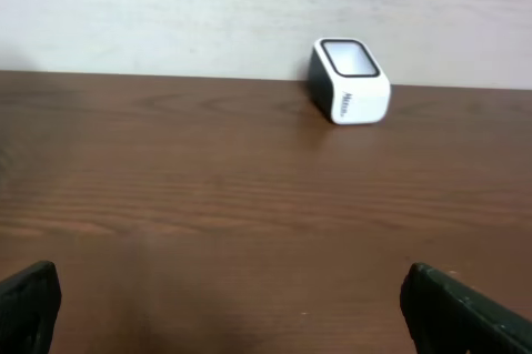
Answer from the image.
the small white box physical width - 11.5cm
